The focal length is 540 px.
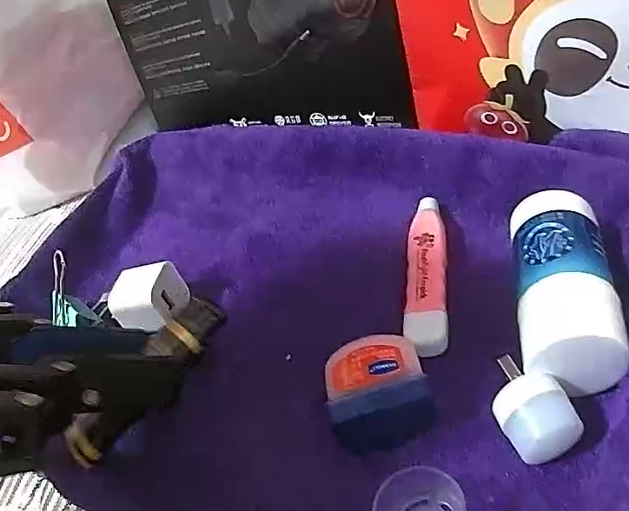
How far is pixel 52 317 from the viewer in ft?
0.975

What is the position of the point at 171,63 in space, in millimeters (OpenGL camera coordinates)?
(-106, 139, -355)

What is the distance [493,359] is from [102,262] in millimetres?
247

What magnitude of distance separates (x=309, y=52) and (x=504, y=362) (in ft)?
0.714

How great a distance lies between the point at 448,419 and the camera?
172mm

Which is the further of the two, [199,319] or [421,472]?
[199,319]

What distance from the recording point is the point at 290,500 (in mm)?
169

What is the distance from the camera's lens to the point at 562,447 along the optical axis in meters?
0.140

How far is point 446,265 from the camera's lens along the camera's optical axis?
8.86 inches

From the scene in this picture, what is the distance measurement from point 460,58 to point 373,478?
19.7 centimetres

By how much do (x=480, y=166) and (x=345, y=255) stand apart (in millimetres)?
74

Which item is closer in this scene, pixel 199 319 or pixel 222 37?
pixel 199 319

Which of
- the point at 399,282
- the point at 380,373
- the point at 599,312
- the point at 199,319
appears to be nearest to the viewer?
the point at 599,312

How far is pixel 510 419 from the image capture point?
145mm

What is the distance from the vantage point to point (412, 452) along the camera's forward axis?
0.167m

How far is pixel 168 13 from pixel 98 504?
291 millimetres

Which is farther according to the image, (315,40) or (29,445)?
(315,40)

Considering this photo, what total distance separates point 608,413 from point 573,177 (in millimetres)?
107

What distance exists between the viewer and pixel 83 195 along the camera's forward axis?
43.8 cm

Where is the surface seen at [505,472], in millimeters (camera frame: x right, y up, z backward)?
(59, -68, -150)

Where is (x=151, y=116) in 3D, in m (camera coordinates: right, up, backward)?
(-0.137, 0.118, -0.417)

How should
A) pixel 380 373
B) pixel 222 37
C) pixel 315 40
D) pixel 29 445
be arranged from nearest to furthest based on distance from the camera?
pixel 29 445, pixel 380 373, pixel 315 40, pixel 222 37

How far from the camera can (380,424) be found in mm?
167
